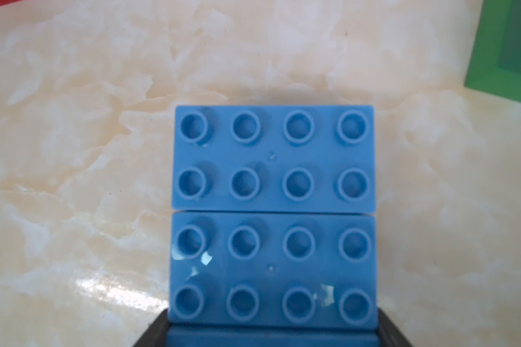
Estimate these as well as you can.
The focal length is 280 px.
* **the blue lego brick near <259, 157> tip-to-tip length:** 61 mm
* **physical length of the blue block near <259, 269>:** 61 mm
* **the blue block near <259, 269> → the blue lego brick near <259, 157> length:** 31 mm
